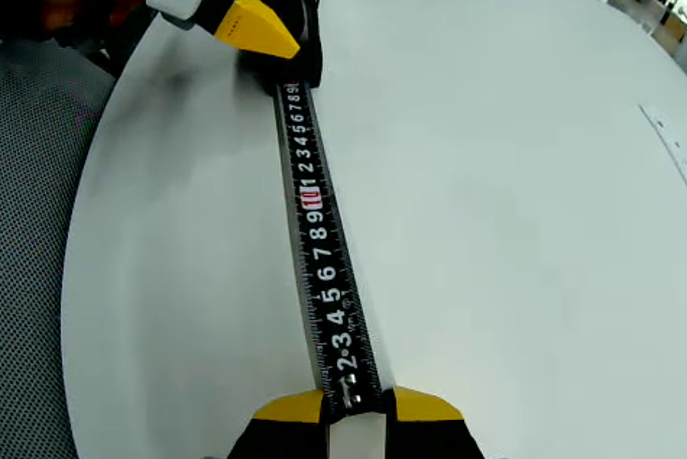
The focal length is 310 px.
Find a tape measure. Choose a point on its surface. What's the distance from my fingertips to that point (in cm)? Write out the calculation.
Where the fingertips would meet: at (366, 378), depth ≈ 12.5 cm
Tape measure: at (333, 314), depth ≈ 12.0 cm
Forward = object depth - fingertip depth = 12.0 - 12.5 = -0.5 cm
Right of the fingertips ≈ -1.4 cm
Down from the fingertips ≈ -3.1 cm
Total distance = sqrt(forward^2 + right^2 + down^2) = sqrt((-0.5)^2 + (-1.4)^2 + (-3.1)^2) = 3.4 cm
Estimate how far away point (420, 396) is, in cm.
9.7
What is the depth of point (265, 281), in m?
0.147
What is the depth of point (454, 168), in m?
0.172
